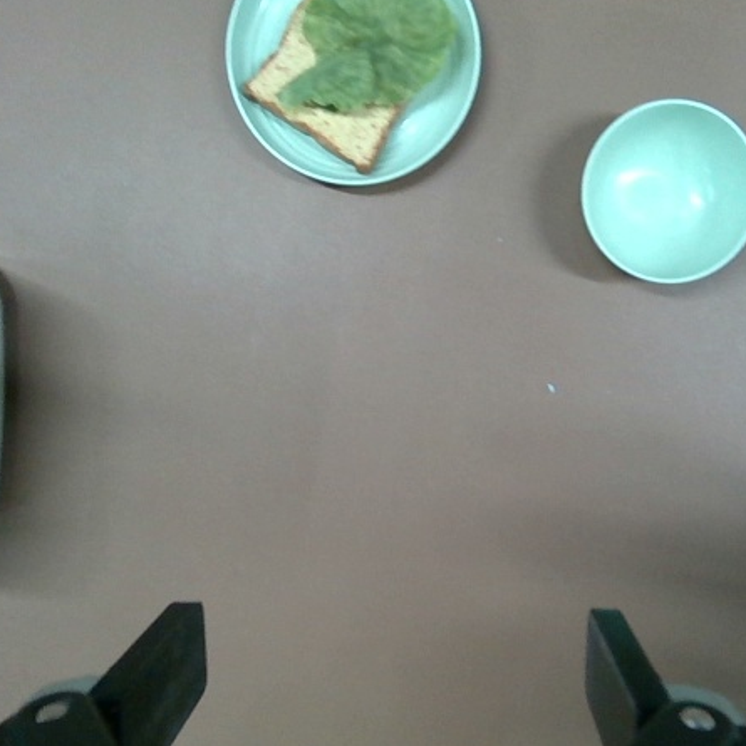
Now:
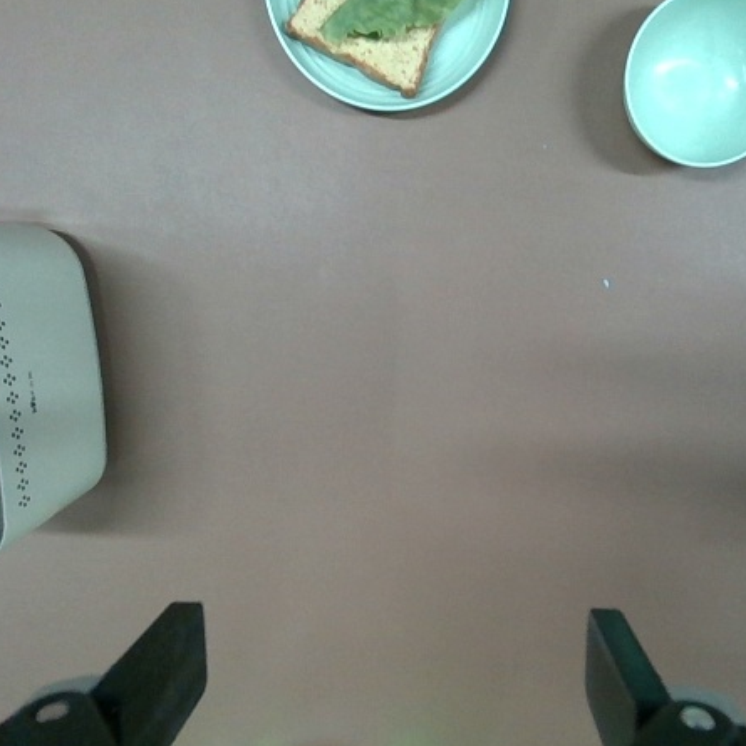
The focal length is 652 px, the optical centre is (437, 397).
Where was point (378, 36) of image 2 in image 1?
[335, 108]
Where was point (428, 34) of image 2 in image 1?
[388, 113]
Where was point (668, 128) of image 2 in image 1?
[628, 239]
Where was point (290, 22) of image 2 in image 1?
[249, 84]
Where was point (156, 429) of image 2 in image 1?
[56, 481]
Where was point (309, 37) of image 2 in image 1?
[266, 101]
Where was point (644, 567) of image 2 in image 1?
[564, 700]
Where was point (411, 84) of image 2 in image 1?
[365, 160]
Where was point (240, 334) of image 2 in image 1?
[159, 392]
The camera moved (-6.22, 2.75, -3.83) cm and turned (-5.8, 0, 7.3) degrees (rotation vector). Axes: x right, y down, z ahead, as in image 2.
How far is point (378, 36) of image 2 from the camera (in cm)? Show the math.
Same point in image 1: (335, 108)
Lens distortion: small
With the camera's turn undone = (335, 108) rotated by (5.8, 0, -7.3) degrees = (288, 42)
Shift in x = 288 − 378 = -90 px
Pixels from centre = 288 − 437 = -149 px
Depth = (focal length × move right − pixels from centre × move ahead) ÷ shift = (652 × (-6.22) − (-149) × (-3.83)) ÷ (-90) = (-4055.44 − 570.67) ÷ (-90) = -4626.11 ÷ (-90) = 51.4 cm
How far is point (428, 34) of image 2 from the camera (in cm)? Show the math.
Same point in image 1: (388, 113)
Lens distortion: small
With the camera's turn undone = (388, 113) rotated by (5.8, 0, -7.3) degrees = (344, 40)
Shift in x = 344 − 428 = -84 px
Pixels from centre = 344 − 437 = -93 px
Depth = (focal length × move right − pixels from centre × move ahead) ÷ shift = (652 × (-6.22) − (-93) × (-3.83)) ÷ (-84) = (-4055.44 − 356.19) ÷ (-84) = -4411.63 ÷ (-84) = 52.5 cm
